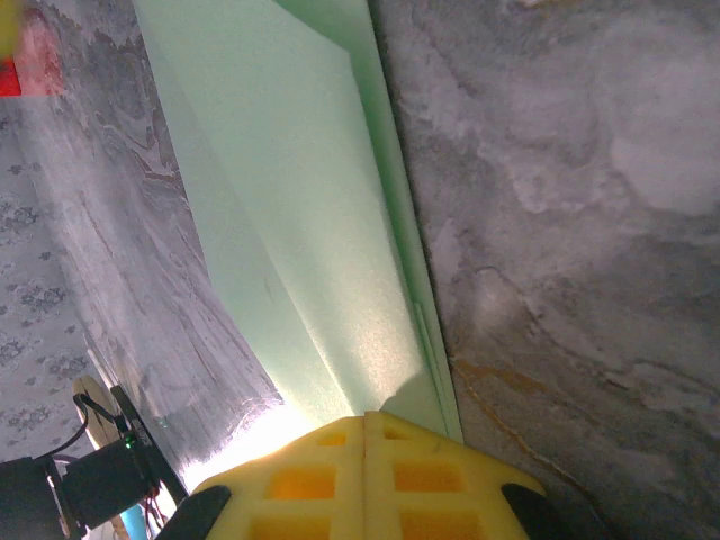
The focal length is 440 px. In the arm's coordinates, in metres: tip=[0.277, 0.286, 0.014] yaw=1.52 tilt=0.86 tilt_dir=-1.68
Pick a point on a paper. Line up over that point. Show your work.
Paper: at (263, 101)
Going straight down, the gripper lands at: (376, 430)
Error right in the picture: about -0.026 m
Error up in the picture: about 0.066 m
Picture right, in the arm's axes = (cos(yaw), sin(yaw)) = (cos(1.52), sin(1.52)) = (0.051, 0.999)
Picture up, in the arm's axes = (-sin(yaw), cos(yaw)) = (-0.999, 0.051)
Move = error right * picture right + error up * picture up = -0.026 * (0.051, 0.999) + 0.066 * (-0.999, 0.051) = (-0.067, -0.023) m
New position = tip + move = (0.277, 0.286) + (-0.067, -0.023) = (0.210, 0.263) m
Length of the move = sqrt((-0.067)^2 + (-0.023)^2) = 0.071 m
Lined up before moving (within 0.02 m)? 0.071 >= 0.02, so no
